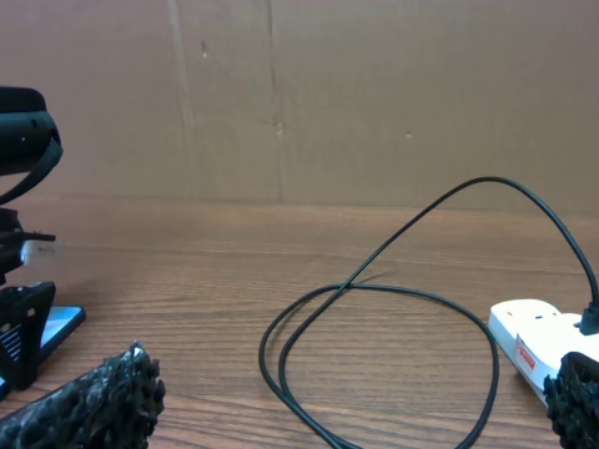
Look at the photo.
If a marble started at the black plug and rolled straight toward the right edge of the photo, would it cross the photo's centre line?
No

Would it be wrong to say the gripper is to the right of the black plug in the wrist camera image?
Yes

